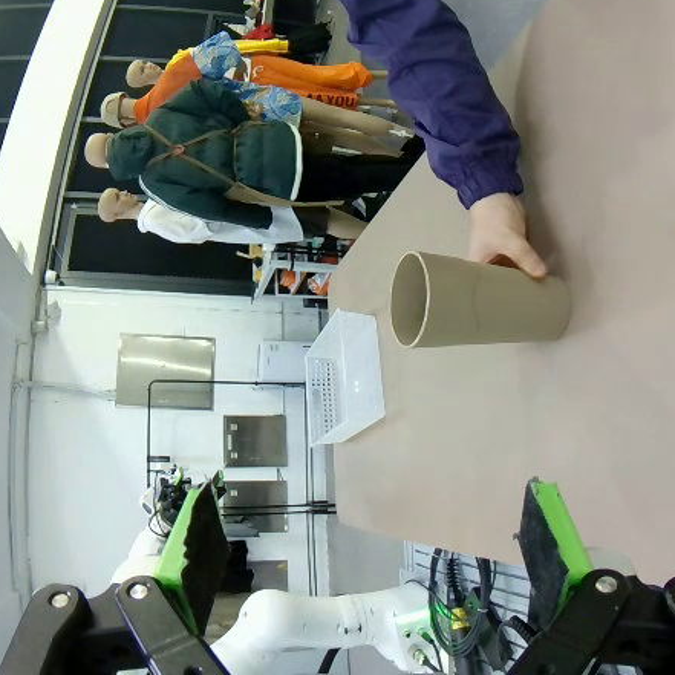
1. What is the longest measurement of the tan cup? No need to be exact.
Looks like 0.17 meters.
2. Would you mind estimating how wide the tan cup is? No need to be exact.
That'd be about 0.07 meters.
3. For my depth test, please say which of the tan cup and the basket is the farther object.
It's the basket.
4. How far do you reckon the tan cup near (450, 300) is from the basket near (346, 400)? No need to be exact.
0.71 meters
